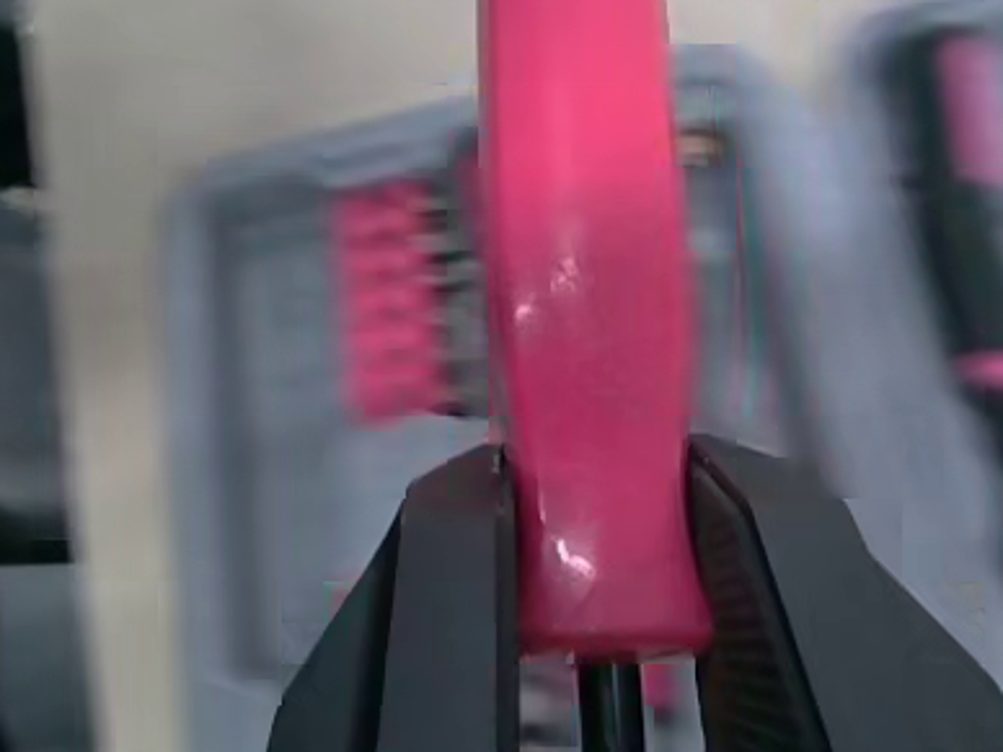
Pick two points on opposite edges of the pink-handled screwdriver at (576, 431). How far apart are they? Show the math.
Actual size ≈ 1.6 cm
Edge pixels: (505, 437), (686, 422)
Apparent size = √((686 - 505)² + (437 - 422)²) = 182 px
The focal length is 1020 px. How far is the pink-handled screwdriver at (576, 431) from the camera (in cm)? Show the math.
Distance = focal length · actual size / apparent size = 1020 · 1.6 / 182 = 9.0 cm
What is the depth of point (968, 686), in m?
0.063
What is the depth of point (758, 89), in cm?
18.5
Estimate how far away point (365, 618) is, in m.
0.072
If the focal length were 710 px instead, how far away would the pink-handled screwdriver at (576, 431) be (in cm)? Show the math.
Distance = focal length · actual size / apparent size = 710 · 1.6 / 182 = 6.2 cm
